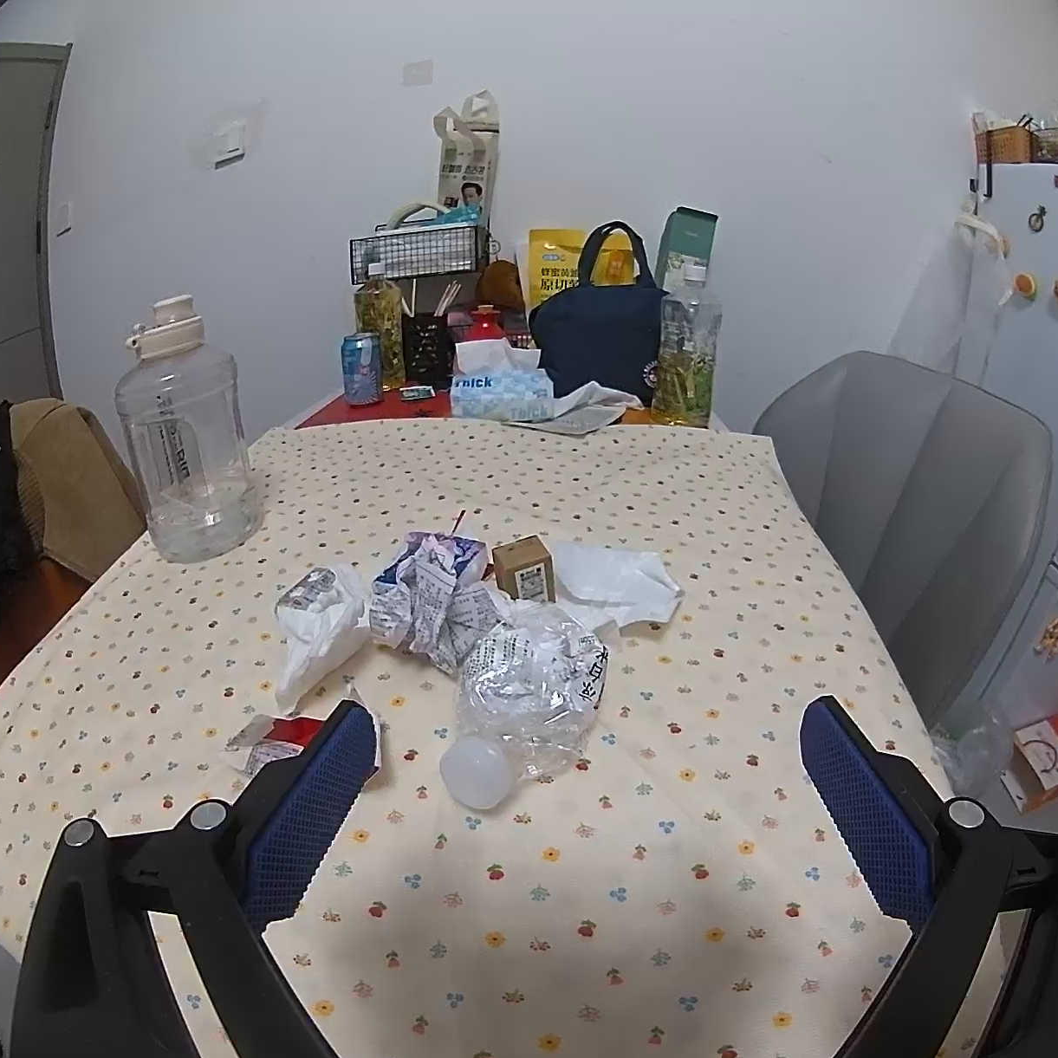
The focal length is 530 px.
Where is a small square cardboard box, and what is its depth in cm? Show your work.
Position in the image: (526, 568)
Endpoints: (493, 572), (553, 568)
Apparent size = sqrt((553 - 493)^2 + (572 - 568)^2) = 60 px
True size ≈ 3.7 cm
Depth = focal length * true size / apparent size = 530 * 3.7 / 60 = 32.7 cm
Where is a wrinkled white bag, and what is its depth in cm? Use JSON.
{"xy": [316, 633], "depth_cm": 27.3}
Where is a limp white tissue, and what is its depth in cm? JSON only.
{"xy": [619, 581], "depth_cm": 36.6}
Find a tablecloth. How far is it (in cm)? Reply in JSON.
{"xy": [585, 954], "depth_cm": 16.7}
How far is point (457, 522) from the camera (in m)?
0.456
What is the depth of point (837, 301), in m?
1.011
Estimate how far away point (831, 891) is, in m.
0.186
